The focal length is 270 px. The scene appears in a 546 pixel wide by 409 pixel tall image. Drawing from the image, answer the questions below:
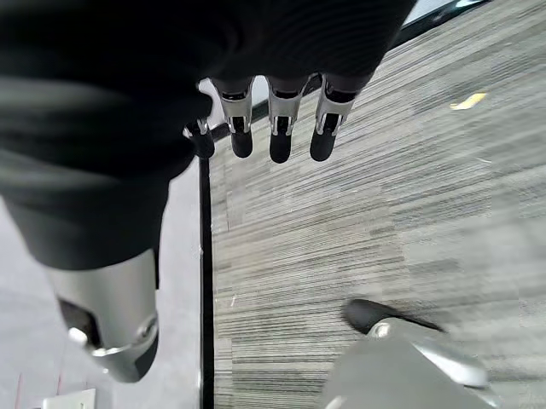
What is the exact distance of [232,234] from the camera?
869 mm

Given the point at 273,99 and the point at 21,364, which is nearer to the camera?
the point at 273,99

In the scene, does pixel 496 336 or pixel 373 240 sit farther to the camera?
pixel 373 240

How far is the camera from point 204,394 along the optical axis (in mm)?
740

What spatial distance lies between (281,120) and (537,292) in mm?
625

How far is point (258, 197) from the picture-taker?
849mm

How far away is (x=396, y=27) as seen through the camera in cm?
7.5

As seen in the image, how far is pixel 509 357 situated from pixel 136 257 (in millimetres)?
691

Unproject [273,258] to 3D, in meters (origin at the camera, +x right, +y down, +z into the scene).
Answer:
(0.039, 0.119, 0.778)

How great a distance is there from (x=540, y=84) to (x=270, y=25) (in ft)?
2.630

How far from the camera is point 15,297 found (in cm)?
43.8

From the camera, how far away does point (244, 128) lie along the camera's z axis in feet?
0.569

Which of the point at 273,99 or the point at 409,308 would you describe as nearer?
the point at 273,99

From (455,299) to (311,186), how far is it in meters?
0.418

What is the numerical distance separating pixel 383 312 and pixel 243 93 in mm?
596

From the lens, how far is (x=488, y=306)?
0.519 metres

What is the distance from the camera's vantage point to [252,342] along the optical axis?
2.487ft

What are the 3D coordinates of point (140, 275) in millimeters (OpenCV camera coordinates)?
(-30, 15, 69)

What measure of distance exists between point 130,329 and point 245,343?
2.527 ft

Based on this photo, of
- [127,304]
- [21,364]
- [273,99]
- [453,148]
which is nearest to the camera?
[127,304]

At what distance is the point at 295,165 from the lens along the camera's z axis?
80.6cm

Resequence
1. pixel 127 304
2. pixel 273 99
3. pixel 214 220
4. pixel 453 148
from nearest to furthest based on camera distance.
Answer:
pixel 127 304
pixel 273 99
pixel 453 148
pixel 214 220

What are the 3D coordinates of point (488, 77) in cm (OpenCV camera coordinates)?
(51.9, -32.0, 60.9)
